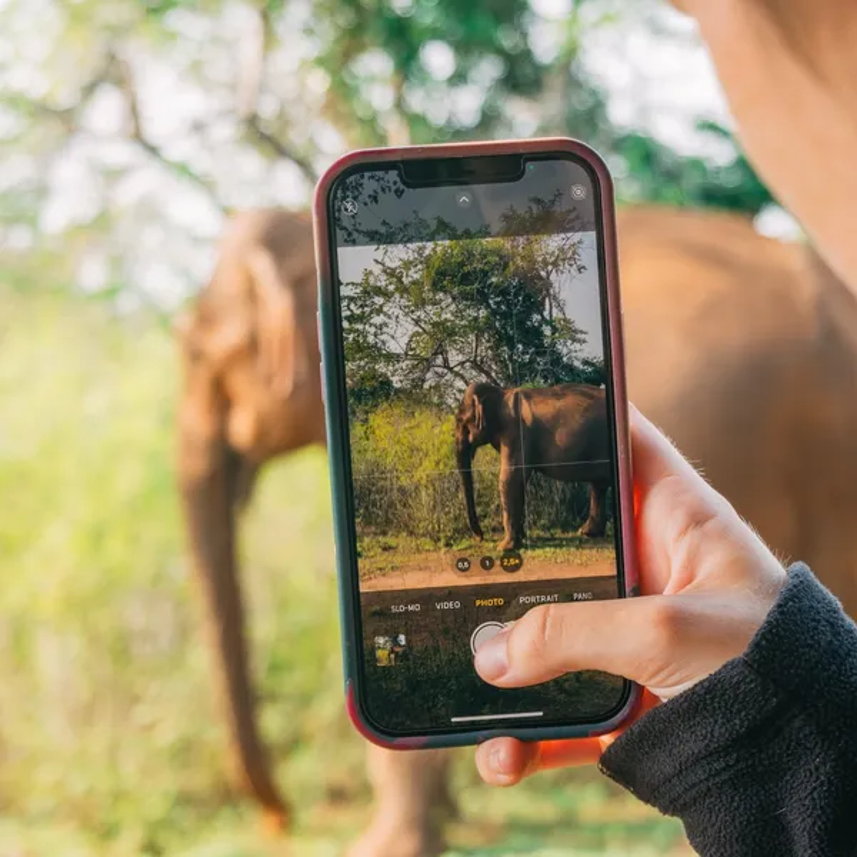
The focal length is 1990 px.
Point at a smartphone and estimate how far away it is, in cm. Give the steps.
Position in the image: (473, 426)
Endpoints: (469, 147), (473, 739)
Apparent size = sqrt((473 - 469)^2 + (739 - 147)^2) = 592 px
Real size: about 15.0 cm
Depth = focal length * real size / apparent size = 1990 * 15.0 / 592 = 50.4 cm
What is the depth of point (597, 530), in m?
0.507
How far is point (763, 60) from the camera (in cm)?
47.7
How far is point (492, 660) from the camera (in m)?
0.489
